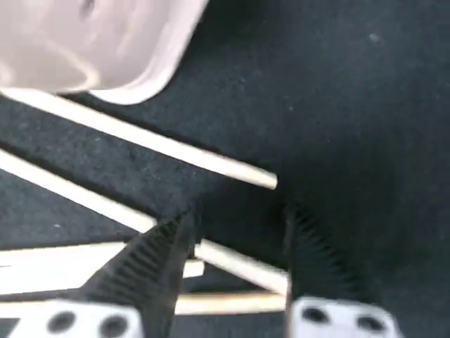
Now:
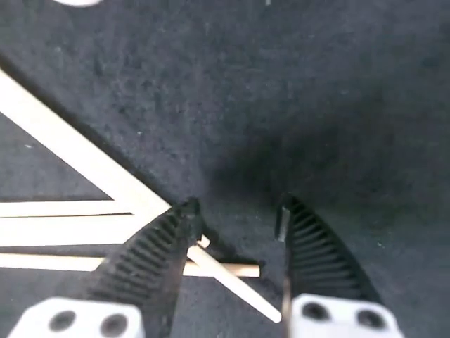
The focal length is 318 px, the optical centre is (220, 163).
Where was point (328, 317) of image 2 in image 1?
on the gripper
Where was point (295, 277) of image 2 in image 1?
on the gripper
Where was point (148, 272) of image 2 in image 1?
on the gripper
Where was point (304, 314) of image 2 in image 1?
on the gripper
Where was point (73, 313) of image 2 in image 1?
on the gripper
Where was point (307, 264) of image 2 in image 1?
on the gripper
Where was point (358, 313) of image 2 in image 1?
on the gripper
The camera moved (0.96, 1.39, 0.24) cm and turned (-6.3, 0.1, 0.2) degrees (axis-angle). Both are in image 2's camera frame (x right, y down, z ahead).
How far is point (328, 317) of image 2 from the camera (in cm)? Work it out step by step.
Match in image 1: it moves with the camera, so can't triangulate
Depth by eye ≈ 7.5 cm
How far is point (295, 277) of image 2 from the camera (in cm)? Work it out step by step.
Match in image 1: it moves with the camera, so can't triangulate
Depth by eye ≈ 8.9 cm
